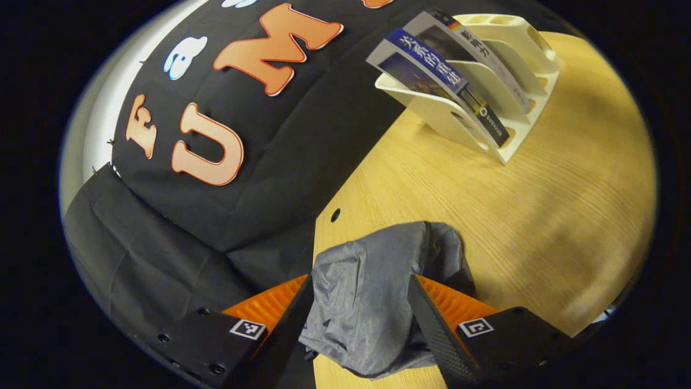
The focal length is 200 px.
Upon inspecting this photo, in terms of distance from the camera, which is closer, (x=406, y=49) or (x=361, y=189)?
(x=406, y=49)

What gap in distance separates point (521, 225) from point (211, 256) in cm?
115.7

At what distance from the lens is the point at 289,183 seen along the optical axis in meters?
0.76

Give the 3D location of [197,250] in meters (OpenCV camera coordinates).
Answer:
(-0.762, 0.318, 0.777)

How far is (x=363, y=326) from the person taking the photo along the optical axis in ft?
0.77

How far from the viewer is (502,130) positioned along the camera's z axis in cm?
22.5

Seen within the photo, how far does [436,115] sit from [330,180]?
21.51 inches

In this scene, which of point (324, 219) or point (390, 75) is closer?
point (390, 75)

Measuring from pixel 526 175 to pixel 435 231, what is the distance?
169 mm

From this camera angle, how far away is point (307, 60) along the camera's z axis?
516 mm

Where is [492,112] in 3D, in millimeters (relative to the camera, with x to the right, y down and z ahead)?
(214, -139, 211)

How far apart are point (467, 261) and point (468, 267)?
0.01 meters

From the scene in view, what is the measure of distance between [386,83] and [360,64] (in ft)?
1.00

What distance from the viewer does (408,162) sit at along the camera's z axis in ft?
1.62

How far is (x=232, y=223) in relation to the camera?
0.82 meters

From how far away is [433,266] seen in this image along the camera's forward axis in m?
0.22

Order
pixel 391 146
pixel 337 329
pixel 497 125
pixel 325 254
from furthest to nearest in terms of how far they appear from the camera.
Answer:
pixel 391 146
pixel 325 254
pixel 337 329
pixel 497 125

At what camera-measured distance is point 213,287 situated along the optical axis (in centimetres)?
66.9

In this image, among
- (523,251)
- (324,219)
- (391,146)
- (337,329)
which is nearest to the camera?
(523,251)

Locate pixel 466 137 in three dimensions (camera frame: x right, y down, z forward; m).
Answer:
(0.195, -0.107, 0.268)

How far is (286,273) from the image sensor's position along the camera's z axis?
94.0 centimetres

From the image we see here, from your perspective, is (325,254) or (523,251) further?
(325,254)

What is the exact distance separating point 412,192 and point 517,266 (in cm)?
29.1
